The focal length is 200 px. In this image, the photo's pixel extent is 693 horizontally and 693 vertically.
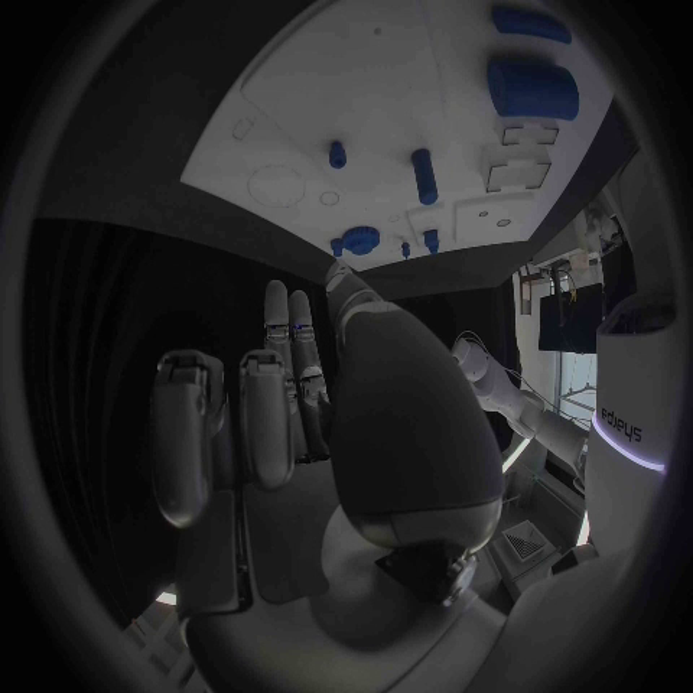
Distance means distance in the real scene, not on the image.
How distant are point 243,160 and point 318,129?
78 millimetres

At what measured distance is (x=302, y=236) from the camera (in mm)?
285

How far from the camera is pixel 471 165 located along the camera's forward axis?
5.58 inches

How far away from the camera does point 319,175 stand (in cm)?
16.9

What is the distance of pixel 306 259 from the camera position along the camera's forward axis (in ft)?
1.237

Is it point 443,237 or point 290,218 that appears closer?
point 290,218

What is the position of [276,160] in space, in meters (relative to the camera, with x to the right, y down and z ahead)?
(-0.061, -0.137, 0.143)

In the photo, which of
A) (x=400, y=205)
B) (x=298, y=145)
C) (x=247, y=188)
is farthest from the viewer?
(x=400, y=205)

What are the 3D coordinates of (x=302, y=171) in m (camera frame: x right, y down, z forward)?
(-0.039, -0.137, 0.160)

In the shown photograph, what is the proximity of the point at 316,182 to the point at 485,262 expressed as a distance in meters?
0.461

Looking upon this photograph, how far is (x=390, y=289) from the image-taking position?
671 mm

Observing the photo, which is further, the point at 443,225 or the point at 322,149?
the point at 443,225

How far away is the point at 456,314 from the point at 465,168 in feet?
4.610

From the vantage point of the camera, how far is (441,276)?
1.761 ft

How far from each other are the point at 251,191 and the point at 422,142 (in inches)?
6.83

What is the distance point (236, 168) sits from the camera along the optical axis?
13.9cm

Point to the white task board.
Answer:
(289, 103)

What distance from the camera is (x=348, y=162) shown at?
5.63 inches
